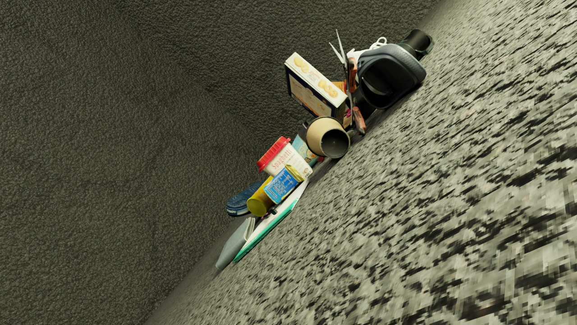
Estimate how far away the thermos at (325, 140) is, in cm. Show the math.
Edge pixels: (304, 140), (350, 140)
Physical span parallel to the image plane: about 9.7 cm
Apparent span = 350 - 304 = 46 px
Focal length: about 410 px
Depth = focal length * physical span / apparent span = 410 * 9.7 / 46 = 86.5 cm
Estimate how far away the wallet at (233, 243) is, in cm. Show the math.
Edge pixels: (254, 217), (216, 268)
Physical span parallel to the image plane: about 16.6 cm
Apparent span = sqrt((254 - 216)^2 + (268 - 217)^2) = 64 px
Depth = focal length * physical span / apparent span = 410 * 16.6 / 64 = 106.3 cm
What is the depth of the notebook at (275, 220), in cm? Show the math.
Edge pixels: (234, 257), (303, 192)
Physical span parallel to the image plane: about 21.6 cm
Apparent span = sqrt((303 - 234)^2 + (257 - 192)^2) = 95 px
Depth = focal length * physical span / apparent span = 410 * 21.6 / 95 = 93.2 cm
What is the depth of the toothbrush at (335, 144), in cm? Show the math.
Edge pixels: (320, 144), (350, 144)
Physical span parallel to the image plane: about 7.3 cm
Apparent span = 350 - 320 = 30 px
Depth = focal length * physical span / apparent span = 410 * 7.3 / 30 = 99.8 cm
